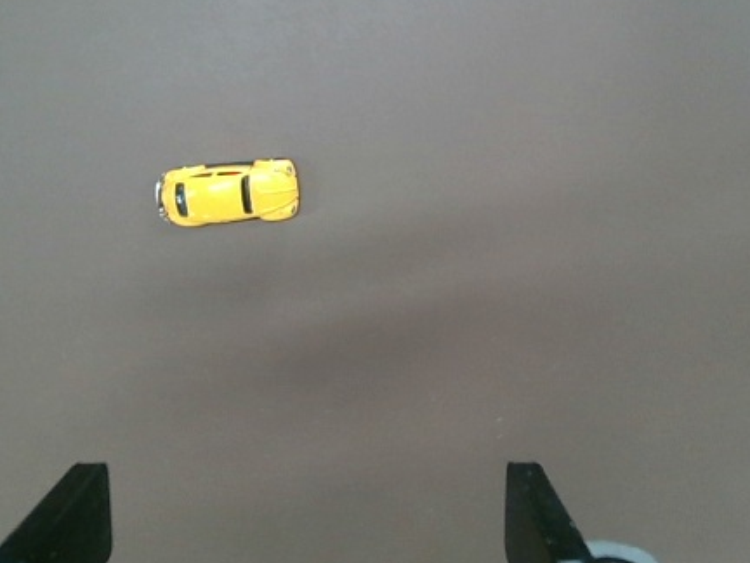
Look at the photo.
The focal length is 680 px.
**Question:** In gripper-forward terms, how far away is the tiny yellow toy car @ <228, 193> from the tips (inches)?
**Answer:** Around 13.7 in to go.

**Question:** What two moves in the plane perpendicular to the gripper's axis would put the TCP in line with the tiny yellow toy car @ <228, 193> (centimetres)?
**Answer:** You'd move 8.4 cm to the left and 5.3 cm up.

